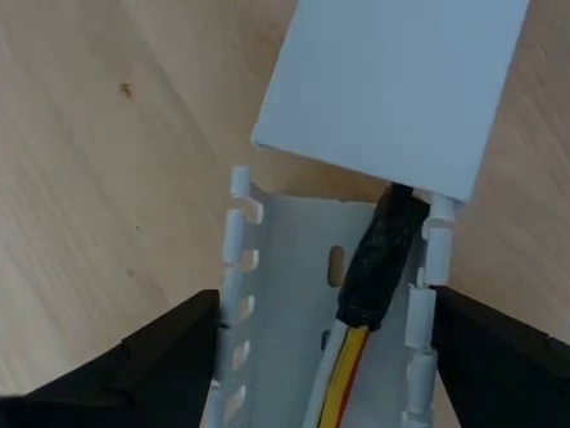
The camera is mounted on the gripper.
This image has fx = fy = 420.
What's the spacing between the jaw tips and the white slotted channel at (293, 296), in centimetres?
That's about 2.2cm.
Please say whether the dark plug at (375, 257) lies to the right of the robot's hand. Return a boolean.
true
